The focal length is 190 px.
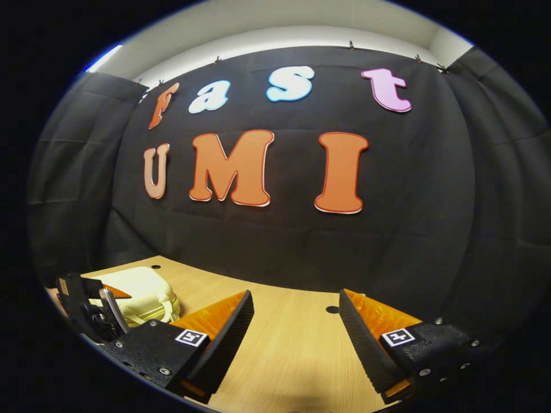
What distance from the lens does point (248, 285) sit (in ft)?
2.259

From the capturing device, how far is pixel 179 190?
74.1cm

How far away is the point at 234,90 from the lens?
628 millimetres

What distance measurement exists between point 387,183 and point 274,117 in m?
0.472

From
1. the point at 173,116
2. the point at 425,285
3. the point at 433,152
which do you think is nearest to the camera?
the point at 433,152

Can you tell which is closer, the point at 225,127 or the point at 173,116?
the point at 225,127

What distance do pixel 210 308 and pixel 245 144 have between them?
0.623m

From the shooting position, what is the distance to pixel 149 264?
73.3 cm

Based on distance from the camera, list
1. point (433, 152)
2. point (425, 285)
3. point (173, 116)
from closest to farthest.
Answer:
point (433, 152) < point (425, 285) < point (173, 116)

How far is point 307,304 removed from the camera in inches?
21.76

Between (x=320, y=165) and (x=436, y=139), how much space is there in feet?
1.553

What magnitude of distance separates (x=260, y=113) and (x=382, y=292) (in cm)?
91.5

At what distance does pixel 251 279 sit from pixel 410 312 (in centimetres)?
73.7

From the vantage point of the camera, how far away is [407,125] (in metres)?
0.459

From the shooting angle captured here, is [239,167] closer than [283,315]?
No

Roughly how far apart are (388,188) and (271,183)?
39.4 centimetres

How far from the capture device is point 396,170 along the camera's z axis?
497mm

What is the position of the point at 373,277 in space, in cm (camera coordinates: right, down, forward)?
(36.1, 30.3, 56.3)

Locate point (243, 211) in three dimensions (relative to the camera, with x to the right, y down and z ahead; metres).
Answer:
(-0.119, 0.020, 0.665)

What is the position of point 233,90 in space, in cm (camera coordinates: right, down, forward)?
(-19.5, -56.5, 63.0)

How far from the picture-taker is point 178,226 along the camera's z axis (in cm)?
77.2

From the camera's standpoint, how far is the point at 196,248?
0.758 meters

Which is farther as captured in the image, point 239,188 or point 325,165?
point 239,188
